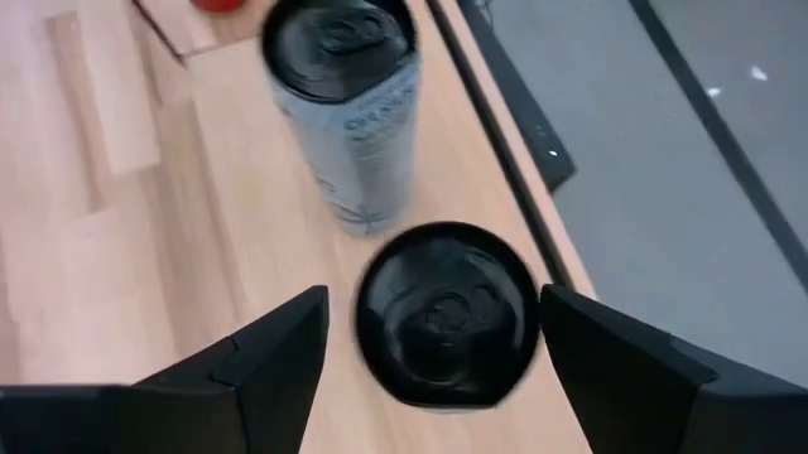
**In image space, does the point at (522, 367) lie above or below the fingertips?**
Below.

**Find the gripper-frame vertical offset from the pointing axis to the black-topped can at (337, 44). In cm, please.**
6.6 centimetres up.

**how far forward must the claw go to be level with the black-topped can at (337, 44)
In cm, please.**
Roughly 5.7 centimetres.

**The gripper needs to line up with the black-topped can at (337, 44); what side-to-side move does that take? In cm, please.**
3.3 centimetres to the left.

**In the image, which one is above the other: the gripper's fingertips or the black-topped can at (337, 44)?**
The black-topped can at (337, 44).

